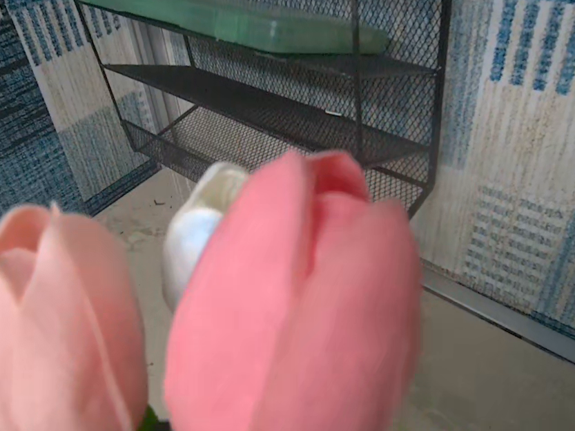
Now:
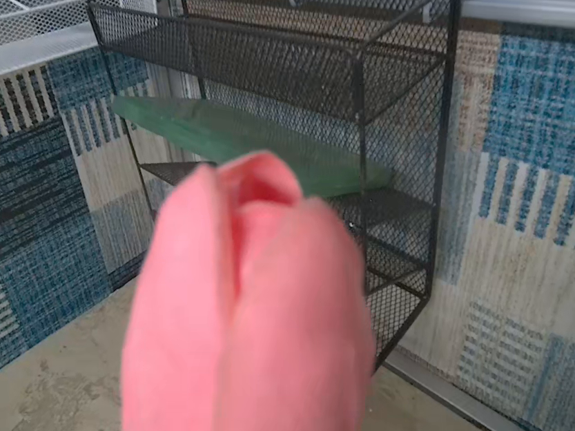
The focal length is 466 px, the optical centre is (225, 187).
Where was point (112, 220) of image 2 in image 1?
[84, 141]
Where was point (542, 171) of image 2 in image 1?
[568, 7]
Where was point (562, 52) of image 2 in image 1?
out of view
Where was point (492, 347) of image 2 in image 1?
[504, 235]
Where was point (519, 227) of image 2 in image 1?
[538, 85]
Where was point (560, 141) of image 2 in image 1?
out of view
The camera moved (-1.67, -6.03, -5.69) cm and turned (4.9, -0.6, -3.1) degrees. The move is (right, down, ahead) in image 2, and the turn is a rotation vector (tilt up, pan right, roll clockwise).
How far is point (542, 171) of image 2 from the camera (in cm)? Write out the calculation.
In image 1: (568, 7)
Lens distortion: small, but non-square pixels can throw off triangulation
Estimated depth ~ 37.2 cm
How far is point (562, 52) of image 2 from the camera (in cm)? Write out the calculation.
In image 1: out of view, so can't triangulate
Estimated depth ~ 32.8 cm
